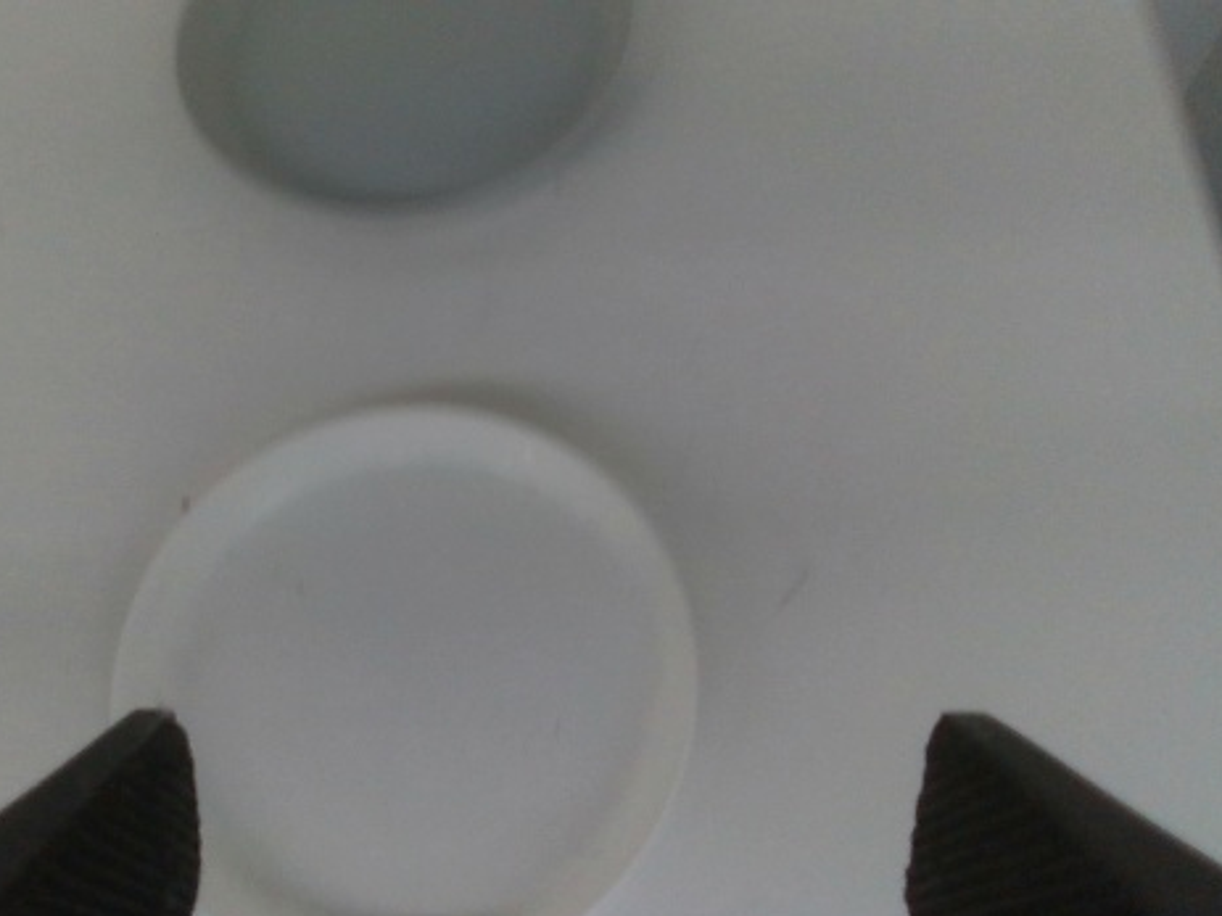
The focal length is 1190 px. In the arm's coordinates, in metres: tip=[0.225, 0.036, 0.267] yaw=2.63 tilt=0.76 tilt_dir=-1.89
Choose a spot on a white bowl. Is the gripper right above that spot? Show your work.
White bowl: pixel (410, 658)
Where the gripper would land: (672, 914)
Offset right in the picture ≈ -0.082 m
Offset up in the picture ≈ 0.079 m
Picture right, in the arm's axes = (cos(yaw), sin(yaw)) = (cos(2.63), sin(2.63)) = (-0.872, 0.490)
Picture up, in the arm's axes = (-sin(yaw), cos(yaw)) = (-0.490, -0.872)
Move = offset right * picture right + offset up * picture up = -0.082 * (-0.872, 0.490) + 0.079 * (-0.490, -0.872) = (0.033, -0.109) m
Goal = tip + move = (0.225, 0.036) + (0.033, -0.109) = (0.258, -0.073) m
Length of the move = sqrt(0.033^2 + (-0.109)^2) = 0.114 m
Lined up (within 0.02 m)? 0.114 >= 0.02, so no
